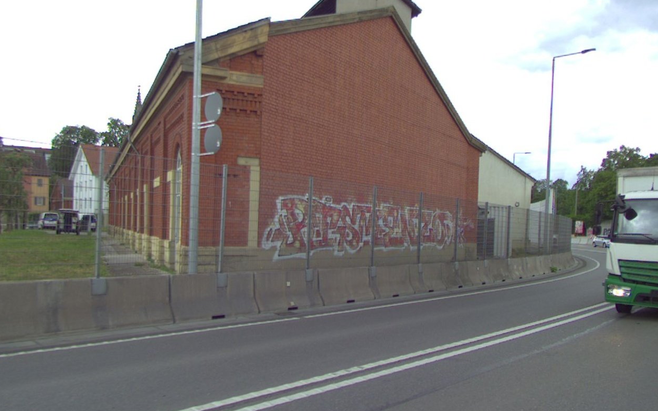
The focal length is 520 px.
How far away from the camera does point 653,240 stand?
10724 mm

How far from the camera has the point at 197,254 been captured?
11660 mm

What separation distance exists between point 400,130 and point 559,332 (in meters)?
10.8

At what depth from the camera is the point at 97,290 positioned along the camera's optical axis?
26.7 ft

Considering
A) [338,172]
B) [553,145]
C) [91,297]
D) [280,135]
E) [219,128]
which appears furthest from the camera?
[553,145]

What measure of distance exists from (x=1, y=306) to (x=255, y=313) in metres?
4.62

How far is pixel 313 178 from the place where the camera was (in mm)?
12022

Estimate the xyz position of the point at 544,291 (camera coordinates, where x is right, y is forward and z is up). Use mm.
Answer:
(6324, 16067, -2463)

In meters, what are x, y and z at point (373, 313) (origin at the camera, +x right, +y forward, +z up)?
(0.91, 10.86, -2.15)

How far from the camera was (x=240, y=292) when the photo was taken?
34.0 feet

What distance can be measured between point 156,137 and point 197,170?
19.7 ft

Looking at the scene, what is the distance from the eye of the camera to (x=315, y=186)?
14528 mm

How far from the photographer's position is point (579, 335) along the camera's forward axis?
8652mm

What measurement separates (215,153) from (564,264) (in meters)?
23.8

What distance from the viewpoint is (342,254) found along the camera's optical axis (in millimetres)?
15720

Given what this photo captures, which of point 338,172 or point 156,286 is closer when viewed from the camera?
point 156,286

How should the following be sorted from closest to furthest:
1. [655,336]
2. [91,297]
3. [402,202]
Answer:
[91,297] → [655,336] → [402,202]

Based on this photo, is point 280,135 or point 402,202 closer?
point 280,135

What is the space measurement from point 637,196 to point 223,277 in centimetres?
845

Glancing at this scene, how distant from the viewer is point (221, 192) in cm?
1219

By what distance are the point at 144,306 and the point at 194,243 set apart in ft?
7.30

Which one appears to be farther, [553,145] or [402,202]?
[553,145]

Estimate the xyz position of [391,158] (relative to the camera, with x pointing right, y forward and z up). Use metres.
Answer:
(2.06, 18.09, 1.51)
